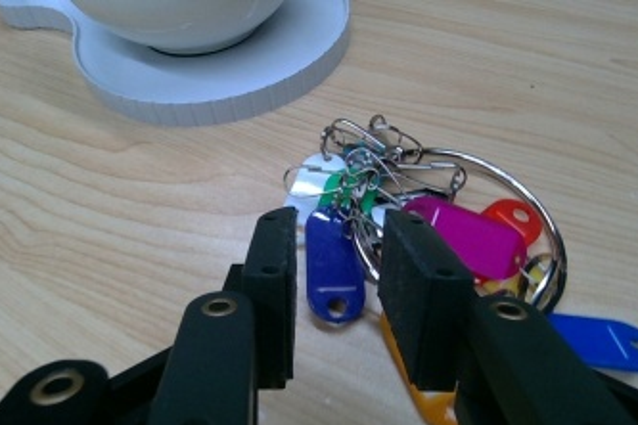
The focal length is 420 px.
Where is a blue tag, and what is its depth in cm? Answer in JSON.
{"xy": [336, 278], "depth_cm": 15.2}
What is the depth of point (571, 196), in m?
0.178
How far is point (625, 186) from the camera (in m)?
0.179
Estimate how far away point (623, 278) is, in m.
0.156
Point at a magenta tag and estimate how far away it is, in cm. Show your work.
Position in the image: (485, 242)
Edge pixels: (436, 197), (516, 272)
Size in the image = sqrt((516 - 436)^2 + (272 - 197)^2) = 110 px
Physical size ≈ 4.1 cm
Distance from the camera = focal length * physical size / size in the image = 420 * 4.1 / 110 = 15.7 cm
